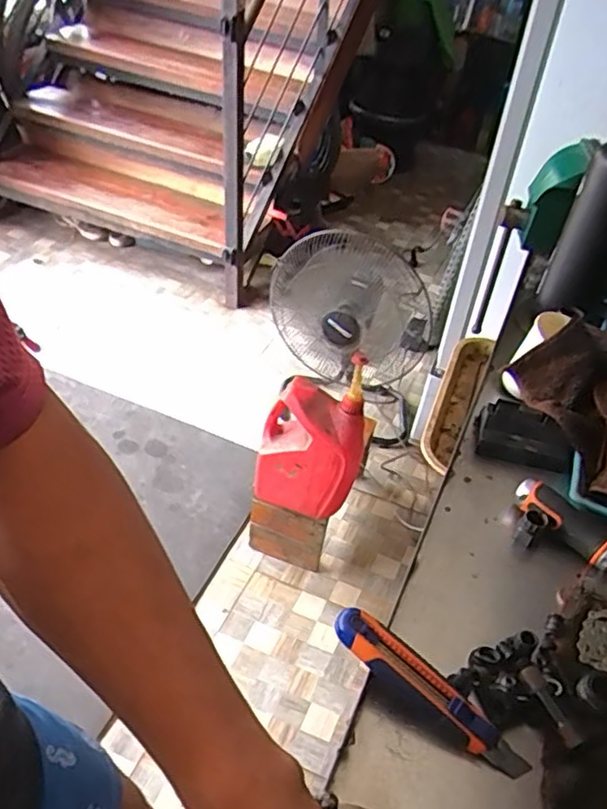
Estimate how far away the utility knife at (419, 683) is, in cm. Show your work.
Edges: (335, 617), (521, 776)
Real size across the line of sight ≈ 18.5 cm
Apparent size = sqrt((521 - 335)^2 + (776 - 617)^2) = 245 px
Focal length ≈ 650 px
Distance from the camera = focal length * real size / apparent size = 650 * 18.5 / 245 = 49.1 cm
